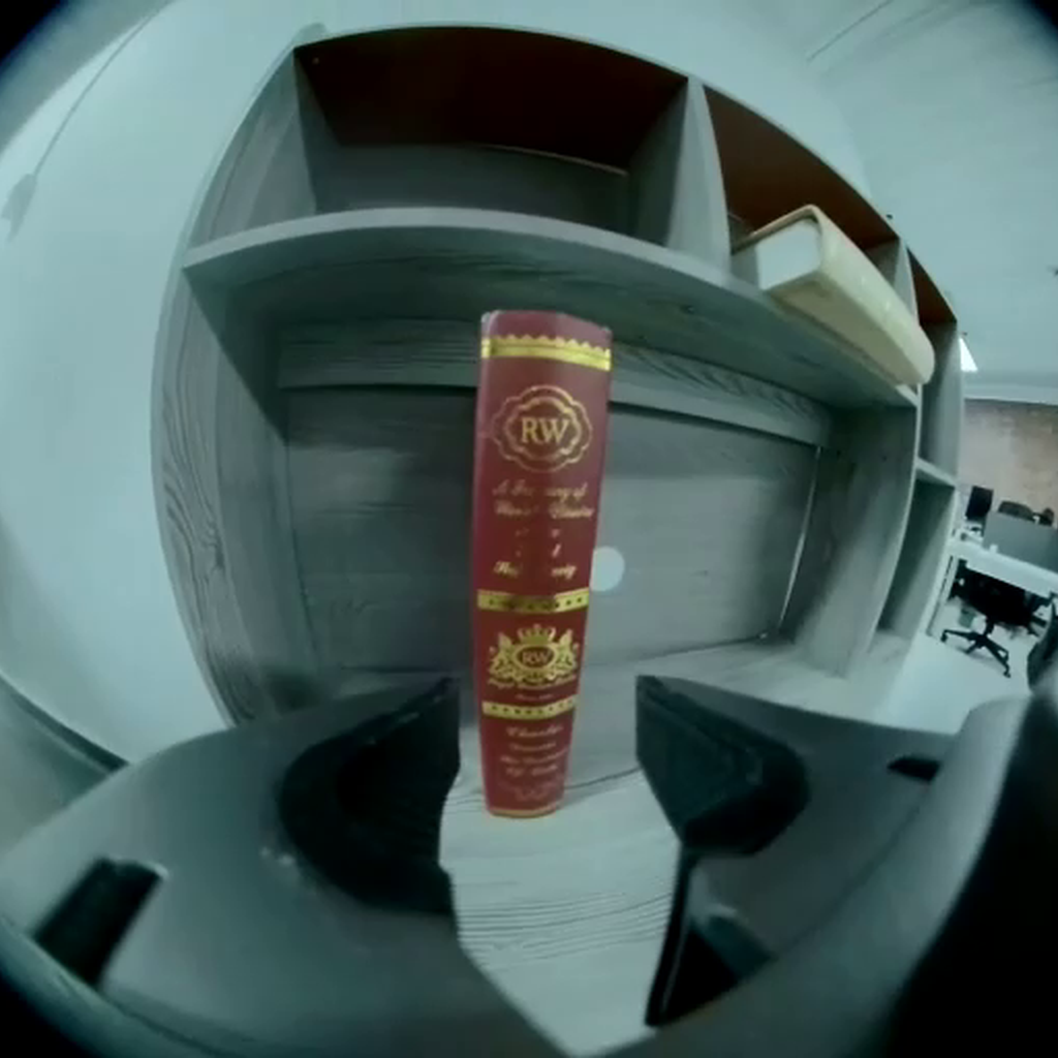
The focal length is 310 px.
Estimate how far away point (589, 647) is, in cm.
33.2
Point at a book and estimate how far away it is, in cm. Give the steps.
Pixel: (542, 558)
Edge pixels: (472, 560), (589, 568)
Size in pixels = √((589 − 472)² + (568 − 560)²) = 117 px
Real size ≈ 4.7 cm
Depth = focal length × real size / size in pixels = 310 × 4.7 / 117 = 12.5 cm
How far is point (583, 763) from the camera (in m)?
0.198
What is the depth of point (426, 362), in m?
0.216
